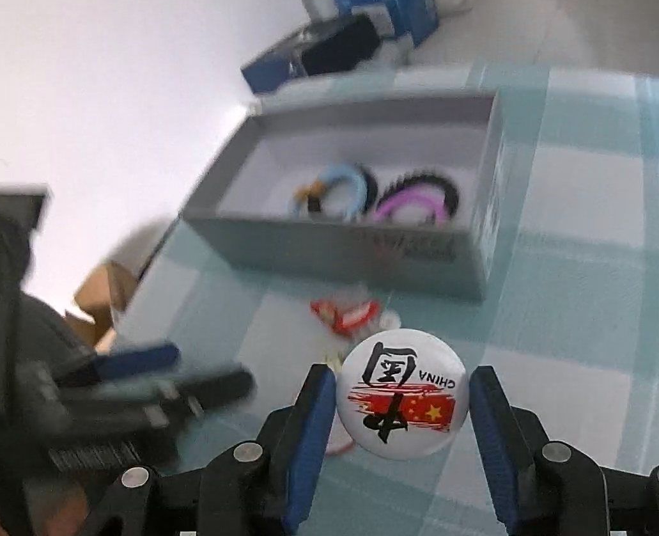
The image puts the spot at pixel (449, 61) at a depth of 1.111 m.
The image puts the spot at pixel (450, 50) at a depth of 1.152 m.
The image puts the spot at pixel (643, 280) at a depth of 0.152 m.
